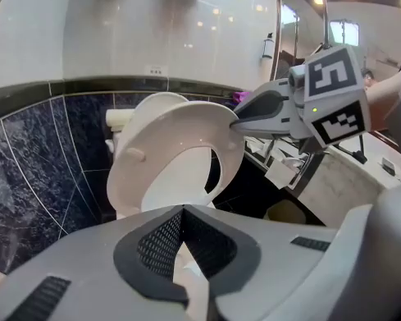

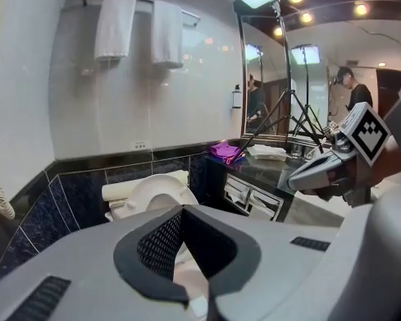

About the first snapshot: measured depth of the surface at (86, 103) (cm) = 35
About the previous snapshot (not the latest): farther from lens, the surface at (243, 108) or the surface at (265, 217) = surface at (265, 217)
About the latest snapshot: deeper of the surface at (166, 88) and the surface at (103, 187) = surface at (166, 88)
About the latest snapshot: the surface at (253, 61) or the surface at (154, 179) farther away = surface at (253, 61)
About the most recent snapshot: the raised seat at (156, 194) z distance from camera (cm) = 43
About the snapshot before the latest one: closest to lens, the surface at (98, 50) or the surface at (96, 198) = surface at (98, 50)
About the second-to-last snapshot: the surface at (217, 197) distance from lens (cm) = 113
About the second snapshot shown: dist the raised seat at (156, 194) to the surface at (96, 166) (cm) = 32
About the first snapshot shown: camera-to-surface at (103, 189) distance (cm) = 63
